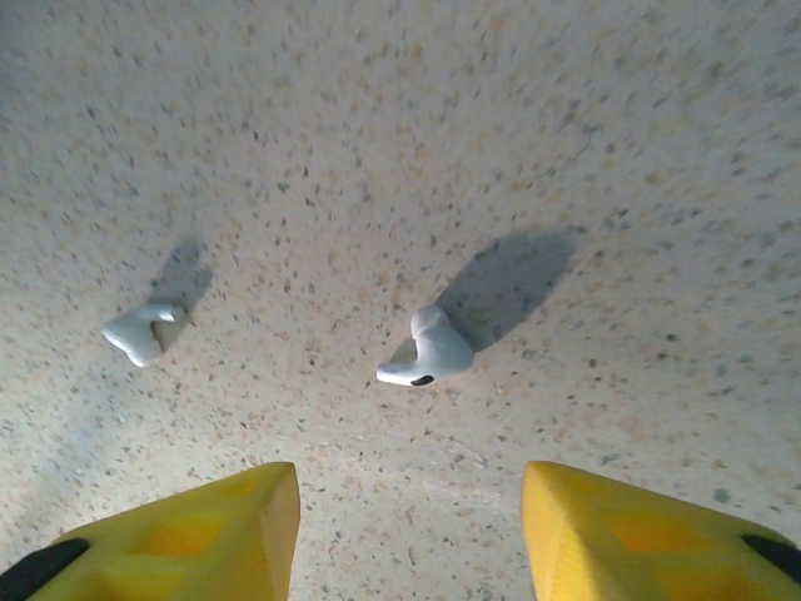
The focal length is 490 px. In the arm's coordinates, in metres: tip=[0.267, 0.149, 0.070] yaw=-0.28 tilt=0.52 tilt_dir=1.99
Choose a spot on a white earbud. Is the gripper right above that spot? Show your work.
White earbud: at (129, 331)
Going straight down, the gripper lands at: (478, 405)
Gap right in the image ≈ -0.133 m
Gap up in the image ≈ 0.020 m
Image right, in the arm's axes = (cos(yaw), sin(yaw)) = (cos(-0.28), sin(-0.28)) = (0.961, -0.276)
Image up, in the arm's axes = (-sin(yaw), cos(yaw)) = (0.276, 0.961)
Move = gap right × image right + gap up × image up = -0.133 × (0.961, -0.276) + 0.020 × (0.276, 0.961) = (-0.122, 0.056) m
Goal = tip + move = (0.267, 0.149) + (-0.122, 0.056) = (0.145, 0.205) m
Length of the move = √((-0.122)² + 0.056²) = 0.134 m
Lined up (within 0.02 m)? 0.134 ≥ 0.02, so no
